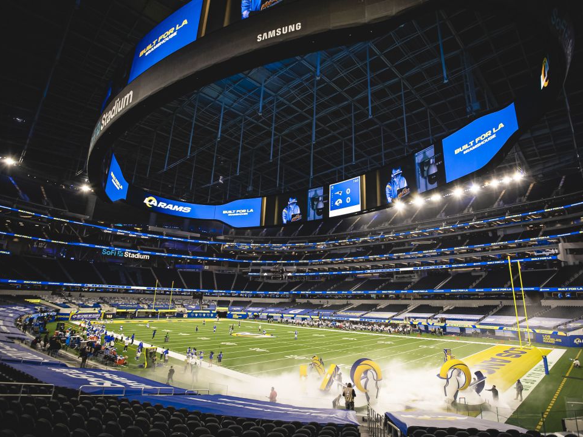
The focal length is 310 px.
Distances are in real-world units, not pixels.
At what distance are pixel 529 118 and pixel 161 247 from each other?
64.5 meters

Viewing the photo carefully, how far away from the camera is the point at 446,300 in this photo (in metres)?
40.6

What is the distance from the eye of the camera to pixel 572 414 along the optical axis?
8524 millimetres

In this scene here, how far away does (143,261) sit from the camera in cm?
5998

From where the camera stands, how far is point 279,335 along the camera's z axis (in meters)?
32.1

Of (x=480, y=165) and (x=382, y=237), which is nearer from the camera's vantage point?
(x=480, y=165)

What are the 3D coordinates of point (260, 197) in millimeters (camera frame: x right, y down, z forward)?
(-1354, -964, 14313)

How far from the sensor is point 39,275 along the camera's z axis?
43.0 meters

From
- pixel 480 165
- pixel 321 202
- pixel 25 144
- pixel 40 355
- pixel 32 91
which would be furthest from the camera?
pixel 25 144

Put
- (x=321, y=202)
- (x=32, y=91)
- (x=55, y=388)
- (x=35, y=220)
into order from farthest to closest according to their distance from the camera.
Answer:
1. (x=35, y=220)
2. (x=32, y=91)
3. (x=321, y=202)
4. (x=55, y=388)

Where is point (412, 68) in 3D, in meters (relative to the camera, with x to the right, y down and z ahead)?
(7.00, -8.69, 17.22)

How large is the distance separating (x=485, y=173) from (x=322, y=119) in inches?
653

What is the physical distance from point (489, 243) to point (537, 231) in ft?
20.1

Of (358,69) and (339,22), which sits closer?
(339,22)

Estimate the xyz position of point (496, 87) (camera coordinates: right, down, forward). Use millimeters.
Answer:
(12444, -7938, 17607)

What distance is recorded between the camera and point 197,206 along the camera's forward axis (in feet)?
47.1

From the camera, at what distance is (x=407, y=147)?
23.9 meters

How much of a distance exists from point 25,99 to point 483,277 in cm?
4757

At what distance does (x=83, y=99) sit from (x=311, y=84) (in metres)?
14.6

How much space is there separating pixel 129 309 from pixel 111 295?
934 centimetres

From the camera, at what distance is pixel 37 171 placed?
3625 cm

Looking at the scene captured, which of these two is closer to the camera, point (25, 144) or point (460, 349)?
point (460, 349)

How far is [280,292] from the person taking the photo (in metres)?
60.3
